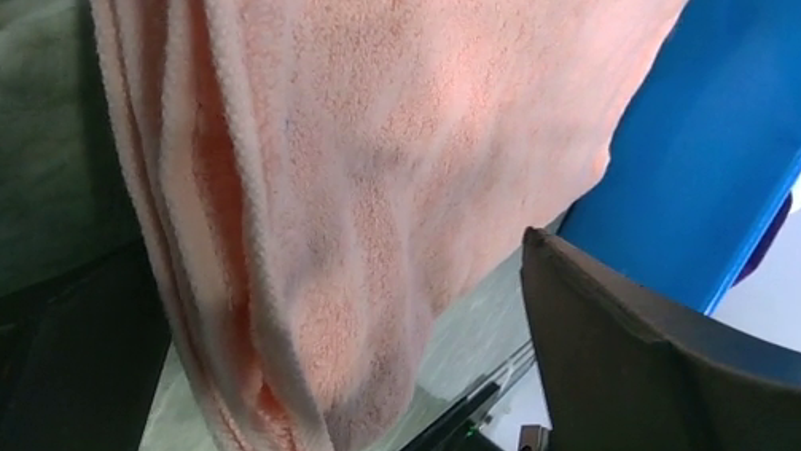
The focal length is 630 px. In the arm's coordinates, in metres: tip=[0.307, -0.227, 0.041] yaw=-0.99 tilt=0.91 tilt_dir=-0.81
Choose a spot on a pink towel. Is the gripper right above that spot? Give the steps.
Pink towel: pixel (384, 19)
Spot straight below the gripper: (254, 177)
Gap right in the image: about 0.025 m
Gap up in the image: about 0.043 m
Image right, in the arm's axes = (cos(yaw), sin(yaw)) = (cos(-0.99), sin(-0.99)) = (0.549, -0.836)
Image up, in the arm's axes = (-sin(yaw), cos(yaw)) = (0.836, 0.549)
Move = gap right * image right + gap up * image up = 0.025 * (0.549, -0.836) + 0.043 * (0.836, 0.549) = (0.050, 0.003) m
Target = tip + move = (0.307, -0.227) + (0.050, 0.003) = (0.357, -0.224) m
Length of the move = sqrt(0.050^2 + 0.003^2) = 0.050 m
Lined up (within 0.02 m)? 0.050 >= 0.02, so no
